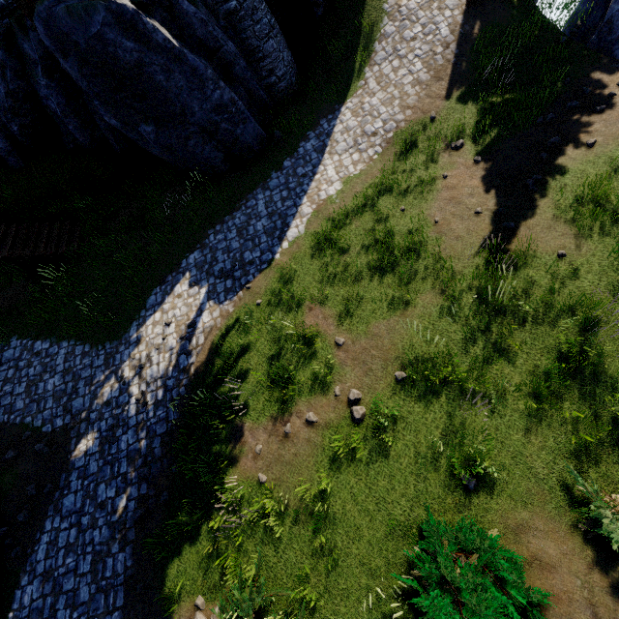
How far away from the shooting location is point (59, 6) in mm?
8195

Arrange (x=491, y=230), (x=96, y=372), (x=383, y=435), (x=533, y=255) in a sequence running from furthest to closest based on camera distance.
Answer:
(x=96, y=372) > (x=491, y=230) > (x=533, y=255) > (x=383, y=435)

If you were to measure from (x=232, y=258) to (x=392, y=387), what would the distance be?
22.0 feet

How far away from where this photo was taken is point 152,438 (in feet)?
28.0

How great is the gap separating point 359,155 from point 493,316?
709 centimetres

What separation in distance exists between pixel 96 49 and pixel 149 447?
11198 mm

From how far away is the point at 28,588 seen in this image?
7.76 metres

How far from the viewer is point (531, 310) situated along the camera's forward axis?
22.6 feet

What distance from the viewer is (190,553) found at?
22.8 feet

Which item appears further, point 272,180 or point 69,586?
point 272,180

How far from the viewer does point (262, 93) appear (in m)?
13.0

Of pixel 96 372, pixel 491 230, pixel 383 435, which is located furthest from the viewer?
pixel 96 372

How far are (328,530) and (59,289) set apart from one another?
12952 millimetres

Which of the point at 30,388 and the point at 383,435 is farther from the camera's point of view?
the point at 30,388

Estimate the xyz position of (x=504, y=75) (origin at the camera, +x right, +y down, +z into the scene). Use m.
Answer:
(6.41, -7.68, 10.18)

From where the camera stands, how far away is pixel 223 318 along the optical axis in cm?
959

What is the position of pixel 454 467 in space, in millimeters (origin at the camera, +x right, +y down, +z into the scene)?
(2869, 3137, 6141)

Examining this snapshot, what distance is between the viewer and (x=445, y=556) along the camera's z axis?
506 centimetres

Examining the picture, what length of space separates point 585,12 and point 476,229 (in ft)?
31.5

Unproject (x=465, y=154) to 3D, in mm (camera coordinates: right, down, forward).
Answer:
(4771, -4741, 9453)

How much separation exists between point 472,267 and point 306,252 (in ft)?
15.4

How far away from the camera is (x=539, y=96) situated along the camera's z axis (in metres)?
9.55

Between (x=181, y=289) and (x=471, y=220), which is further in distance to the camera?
(x=181, y=289)
